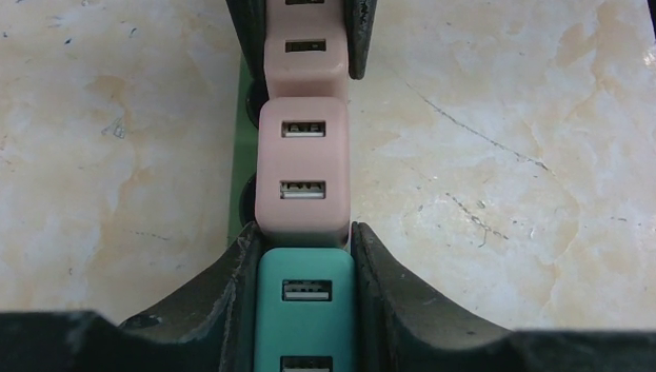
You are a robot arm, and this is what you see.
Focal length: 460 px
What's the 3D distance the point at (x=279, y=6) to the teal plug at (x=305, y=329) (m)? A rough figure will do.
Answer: 0.09 m
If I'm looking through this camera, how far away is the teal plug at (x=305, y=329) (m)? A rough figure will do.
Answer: 0.11 m
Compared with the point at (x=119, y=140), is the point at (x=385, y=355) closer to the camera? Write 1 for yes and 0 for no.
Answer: 1
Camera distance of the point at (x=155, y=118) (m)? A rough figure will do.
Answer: 0.22 m
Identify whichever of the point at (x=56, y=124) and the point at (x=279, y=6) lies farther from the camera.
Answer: the point at (x=56, y=124)
